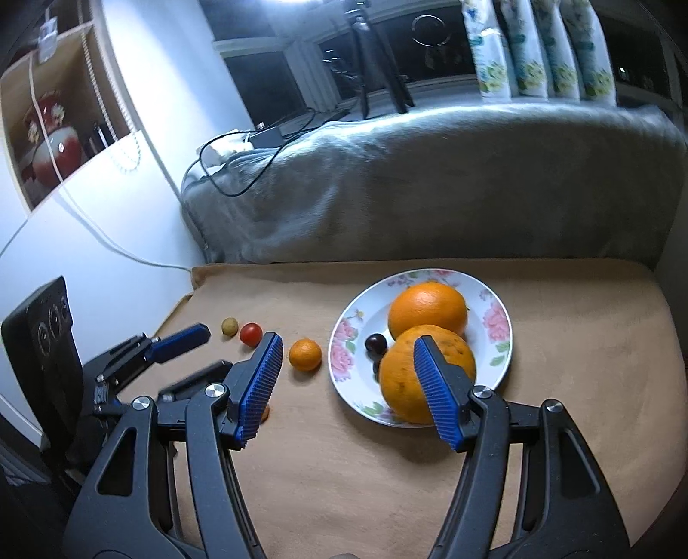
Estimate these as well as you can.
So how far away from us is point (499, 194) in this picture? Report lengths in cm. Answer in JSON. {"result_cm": 23.1}
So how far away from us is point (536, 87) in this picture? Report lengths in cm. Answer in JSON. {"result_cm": 24.0}
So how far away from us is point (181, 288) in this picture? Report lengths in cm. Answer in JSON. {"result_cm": 51.0}
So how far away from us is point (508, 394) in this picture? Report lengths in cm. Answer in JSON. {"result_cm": 18.0}
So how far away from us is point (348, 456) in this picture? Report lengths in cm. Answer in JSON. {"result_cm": 19.2}
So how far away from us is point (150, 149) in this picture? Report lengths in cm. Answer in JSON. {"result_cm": 40.7}
